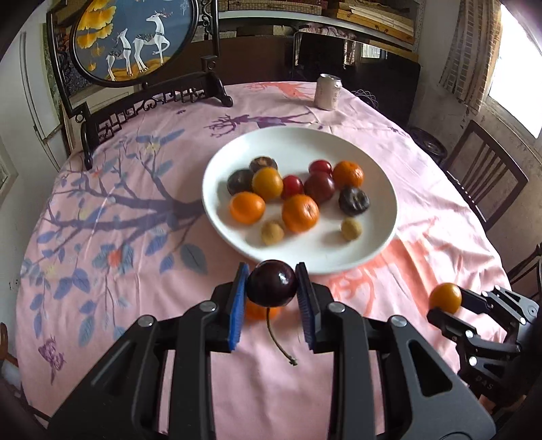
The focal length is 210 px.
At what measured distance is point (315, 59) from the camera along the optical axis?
230.0cm

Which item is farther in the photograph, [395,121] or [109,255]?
[395,121]

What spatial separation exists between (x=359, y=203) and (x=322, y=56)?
293.4 cm

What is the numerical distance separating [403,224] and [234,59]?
1.14 metres

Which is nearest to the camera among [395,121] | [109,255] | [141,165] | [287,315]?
[287,315]

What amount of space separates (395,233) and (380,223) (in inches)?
1.42

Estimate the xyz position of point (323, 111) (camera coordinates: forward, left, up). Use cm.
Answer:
(47.0, -13.3, 26.2)

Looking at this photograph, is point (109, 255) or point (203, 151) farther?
point (203, 151)

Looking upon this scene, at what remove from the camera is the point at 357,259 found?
0.19 m

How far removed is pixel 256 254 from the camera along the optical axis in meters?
0.19

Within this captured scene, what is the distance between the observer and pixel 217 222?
208mm

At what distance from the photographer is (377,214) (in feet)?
0.81

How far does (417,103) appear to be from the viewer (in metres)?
1.11

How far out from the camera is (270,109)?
45.3 centimetres

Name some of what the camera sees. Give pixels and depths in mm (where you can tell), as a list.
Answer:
- framed round deer screen (136,41)
- dark cherry (272,283): 104 mm
- white plate (379,183): 271 mm

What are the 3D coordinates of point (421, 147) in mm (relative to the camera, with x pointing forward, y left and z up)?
(1011, -945, 424)

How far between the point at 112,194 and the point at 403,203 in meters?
0.47

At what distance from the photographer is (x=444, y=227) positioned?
0.826ft
